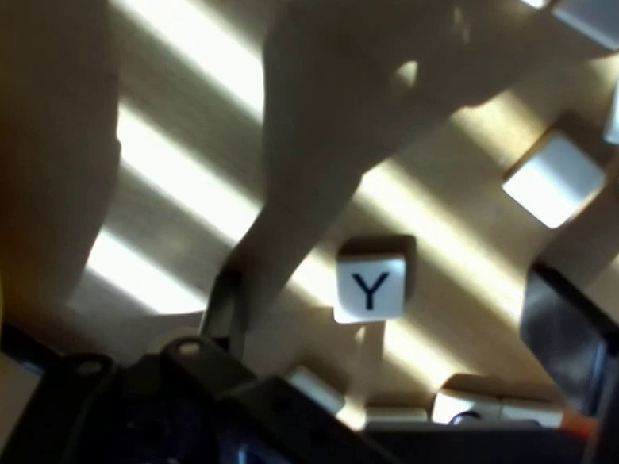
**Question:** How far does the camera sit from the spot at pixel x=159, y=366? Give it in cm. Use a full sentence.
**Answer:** The spot at pixel x=159, y=366 sits 11.7 centimeters from the camera.

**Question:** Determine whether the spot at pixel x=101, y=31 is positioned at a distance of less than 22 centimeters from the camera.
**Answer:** yep

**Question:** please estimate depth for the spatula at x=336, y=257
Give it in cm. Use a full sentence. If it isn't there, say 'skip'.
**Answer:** skip

